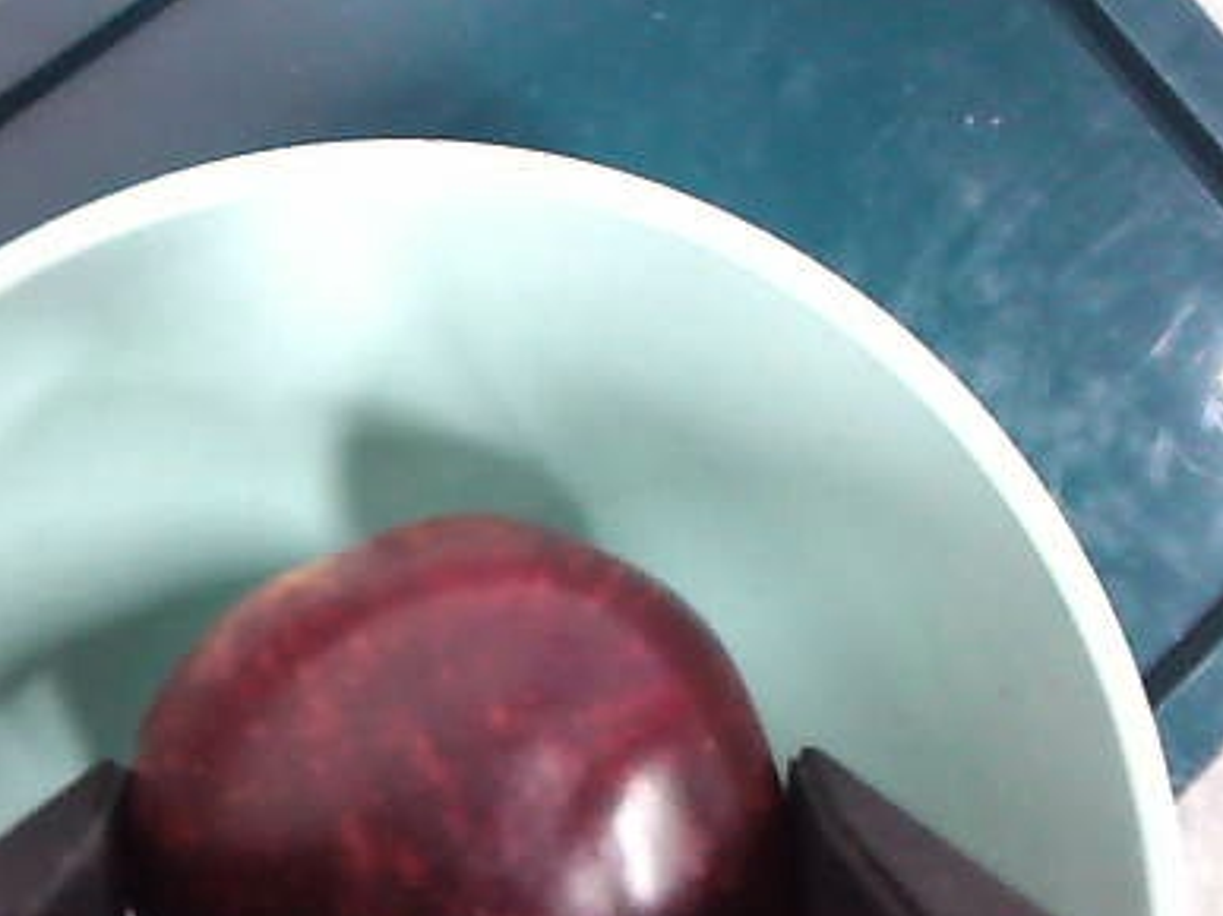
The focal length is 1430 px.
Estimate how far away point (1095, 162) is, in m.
0.187
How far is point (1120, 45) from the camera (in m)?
0.189
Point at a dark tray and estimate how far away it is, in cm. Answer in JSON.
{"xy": [949, 74], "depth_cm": 18.6}
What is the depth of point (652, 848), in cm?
10.0
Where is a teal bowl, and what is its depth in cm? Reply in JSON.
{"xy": [383, 181], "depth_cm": 11.6}
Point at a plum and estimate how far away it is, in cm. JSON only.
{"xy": [459, 867], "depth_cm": 9.8}
